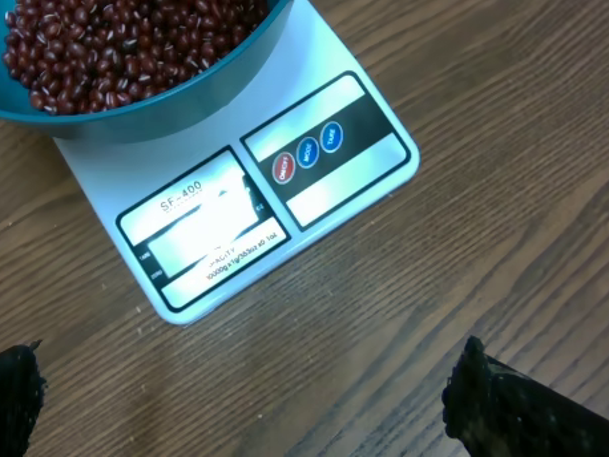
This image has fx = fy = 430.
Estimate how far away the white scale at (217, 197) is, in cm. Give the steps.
True span ~ 15.0 cm
Edge pixels: (113, 238), (367, 77)
Span in pixels = sqrt((367 - 113)**2 + (238 - 77)**2) = 301 px
Distance = focal length * true span / span in pixels = 430 * 15.0 / 301 = 21.4 cm
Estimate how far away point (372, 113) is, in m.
0.216
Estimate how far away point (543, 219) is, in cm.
21.9
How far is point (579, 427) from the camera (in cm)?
6.2
